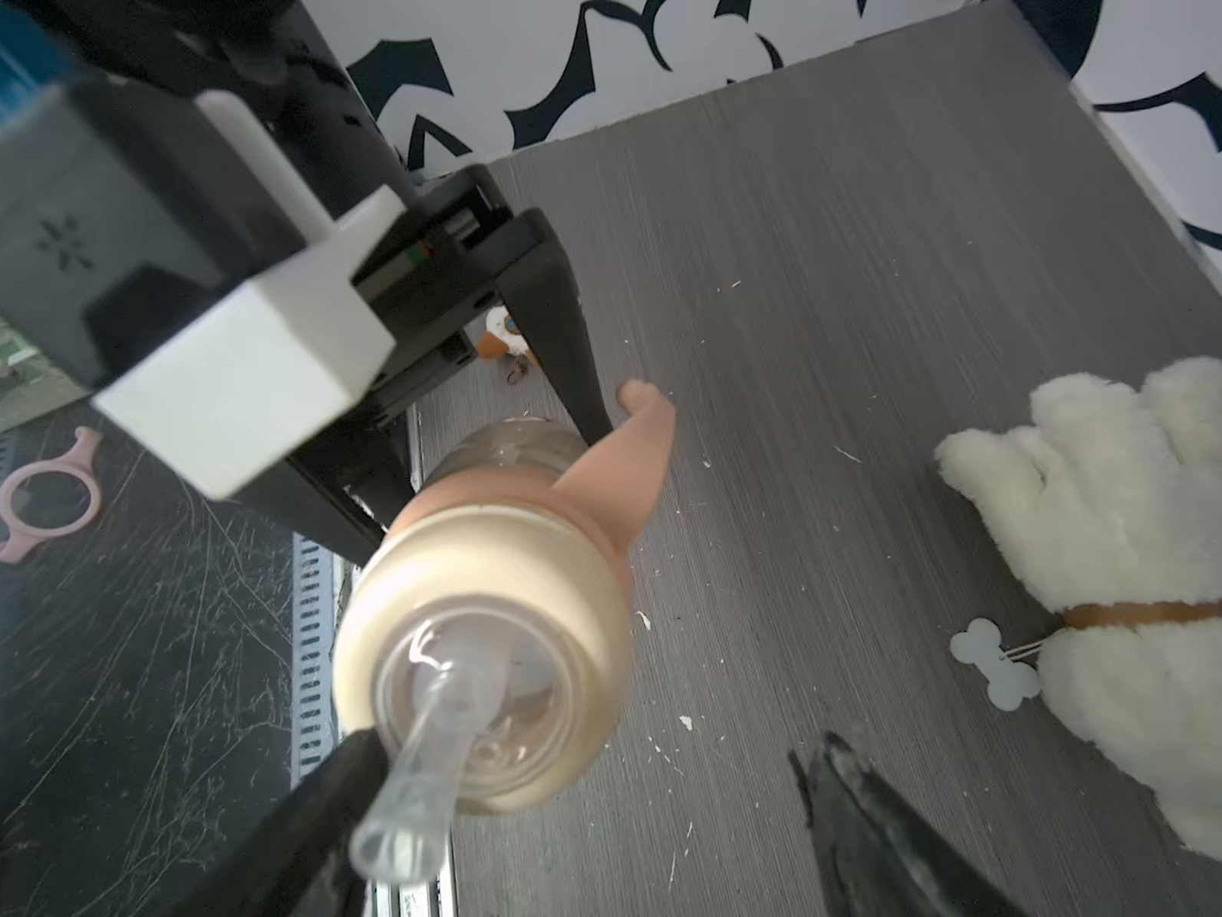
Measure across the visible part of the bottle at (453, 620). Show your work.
Actual size ~ 5.3 cm
Edge pixels: (349, 601), (631, 653)
Size in the image = sqrt((631 - 349)**2 + (653 - 601)**2) = 287 px
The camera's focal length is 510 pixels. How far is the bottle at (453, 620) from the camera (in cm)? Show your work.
Depth = focal length * actual size / size in the image = 510 * 5.3 / 287 = 9.4 cm
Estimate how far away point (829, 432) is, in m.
0.440
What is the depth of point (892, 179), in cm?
51.0
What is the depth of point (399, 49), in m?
0.538
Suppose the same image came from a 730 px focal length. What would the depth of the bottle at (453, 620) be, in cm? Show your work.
Depth = focal length * actual size / size in the image = 730 * 5.3 / 287 = 13.5 cm
